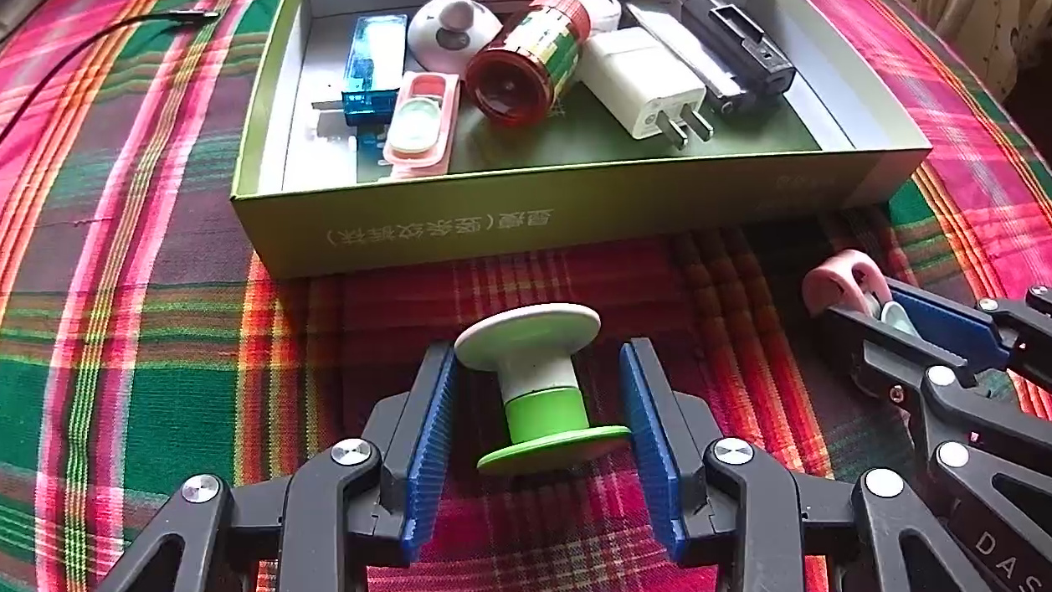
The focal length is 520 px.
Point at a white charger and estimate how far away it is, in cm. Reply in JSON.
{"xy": [642, 83], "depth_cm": 17.6}
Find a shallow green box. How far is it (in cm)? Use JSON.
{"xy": [293, 212], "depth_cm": 11.6}
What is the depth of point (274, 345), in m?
0.125
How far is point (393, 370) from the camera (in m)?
0.127
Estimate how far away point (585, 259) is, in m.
0.155
